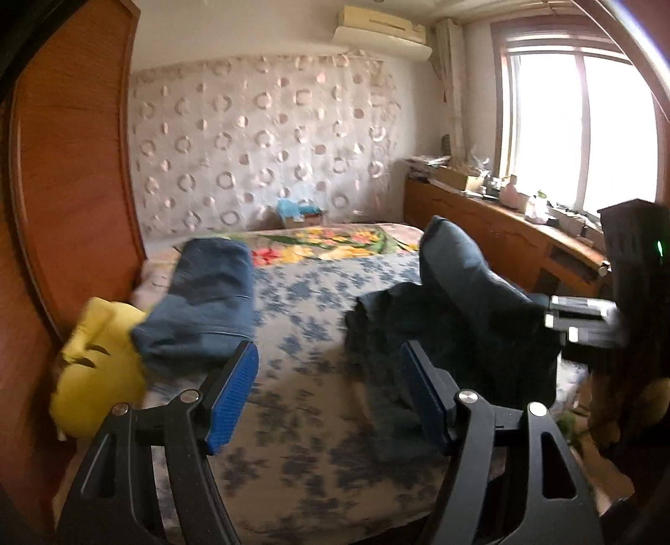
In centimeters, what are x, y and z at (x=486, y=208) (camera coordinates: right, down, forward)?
(101.1, -46.6, 138.7)

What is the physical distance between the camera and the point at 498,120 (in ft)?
4.515

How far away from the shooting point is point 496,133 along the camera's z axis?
4.756 feet

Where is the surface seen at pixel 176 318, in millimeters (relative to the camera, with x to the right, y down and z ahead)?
(-190, 46, 282)

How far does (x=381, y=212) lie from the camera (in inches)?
88.83

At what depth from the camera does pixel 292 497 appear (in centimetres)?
16.4

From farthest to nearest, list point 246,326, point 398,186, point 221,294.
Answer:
point 398,186 → point 221,294 → point 246,326

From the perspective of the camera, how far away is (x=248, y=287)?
14.79 inches

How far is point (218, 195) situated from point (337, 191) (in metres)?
0.980

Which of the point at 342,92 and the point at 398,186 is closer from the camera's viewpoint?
the point at 342,92

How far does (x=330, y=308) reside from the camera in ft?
1.328

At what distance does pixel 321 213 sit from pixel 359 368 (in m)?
1.799

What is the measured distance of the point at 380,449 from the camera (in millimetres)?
191

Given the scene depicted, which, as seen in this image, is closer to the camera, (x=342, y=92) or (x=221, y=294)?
(x=221, y=294)

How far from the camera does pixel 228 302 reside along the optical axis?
33.3 centimetres

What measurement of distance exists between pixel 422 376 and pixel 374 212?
228.3cm

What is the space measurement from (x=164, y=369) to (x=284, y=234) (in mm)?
1212

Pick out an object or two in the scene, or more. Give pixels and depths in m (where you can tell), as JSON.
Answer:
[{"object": "pants", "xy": [465, 310]}, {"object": "wooden cabinet", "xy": [482, 227], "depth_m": 1.451}, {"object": "yellow cushion", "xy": [96, 373]}]
